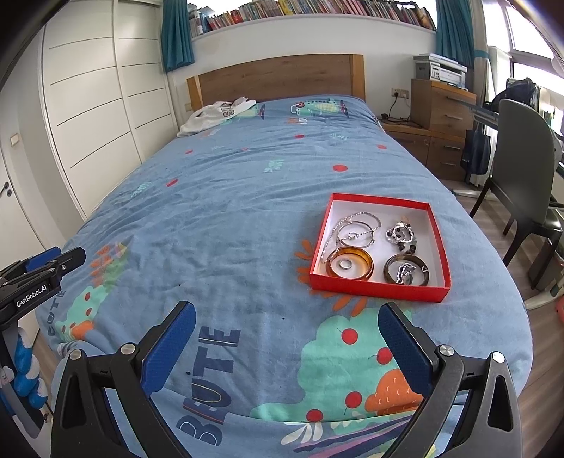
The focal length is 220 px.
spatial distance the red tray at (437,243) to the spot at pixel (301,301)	9.6 inches
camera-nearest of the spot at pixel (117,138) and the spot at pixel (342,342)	the spot at pixel (342,342)
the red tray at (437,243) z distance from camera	11.8 inches
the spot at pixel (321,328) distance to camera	10.3 inches
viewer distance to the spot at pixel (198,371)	9.1 inches
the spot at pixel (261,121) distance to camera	48.5 inches
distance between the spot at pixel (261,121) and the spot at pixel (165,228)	42.1 inches
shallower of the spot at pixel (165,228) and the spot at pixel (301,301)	the spot at pixel (301,301)
